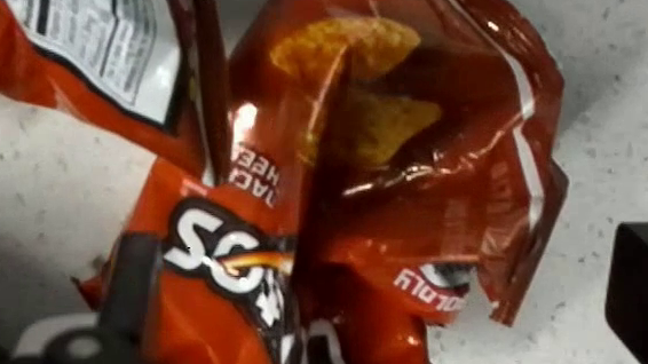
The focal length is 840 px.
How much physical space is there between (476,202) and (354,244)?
30mm

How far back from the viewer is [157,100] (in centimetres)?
17.2

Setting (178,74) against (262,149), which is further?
(262,149)

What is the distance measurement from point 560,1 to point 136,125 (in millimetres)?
132

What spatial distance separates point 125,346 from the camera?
0.108 m

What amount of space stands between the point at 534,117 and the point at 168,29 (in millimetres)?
86

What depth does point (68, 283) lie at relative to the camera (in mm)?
244

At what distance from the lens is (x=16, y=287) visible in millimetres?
242

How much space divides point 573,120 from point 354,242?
9.1cm

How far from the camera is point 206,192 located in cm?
21.8

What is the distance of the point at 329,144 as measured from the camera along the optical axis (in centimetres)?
20.1

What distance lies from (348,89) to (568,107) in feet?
0.290

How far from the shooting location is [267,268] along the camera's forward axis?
21.5cm

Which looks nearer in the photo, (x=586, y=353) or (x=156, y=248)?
(x=156, y=248)

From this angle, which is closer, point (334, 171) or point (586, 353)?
point (334, 171)

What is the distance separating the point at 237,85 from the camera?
0.678ft

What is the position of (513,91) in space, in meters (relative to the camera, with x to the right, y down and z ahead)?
(0.043, -0.021, 0.198)

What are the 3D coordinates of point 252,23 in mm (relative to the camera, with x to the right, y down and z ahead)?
(-19, -41, 213)

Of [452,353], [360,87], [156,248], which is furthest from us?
[452,353]

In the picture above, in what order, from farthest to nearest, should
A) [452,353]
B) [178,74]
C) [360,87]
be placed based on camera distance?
[452,353]
[360,87]
[178,74]

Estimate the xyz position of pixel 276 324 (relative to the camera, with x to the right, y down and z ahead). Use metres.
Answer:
(-0.013, 0.036, 0.214)

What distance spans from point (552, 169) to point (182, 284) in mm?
96

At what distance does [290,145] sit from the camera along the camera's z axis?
0.195m
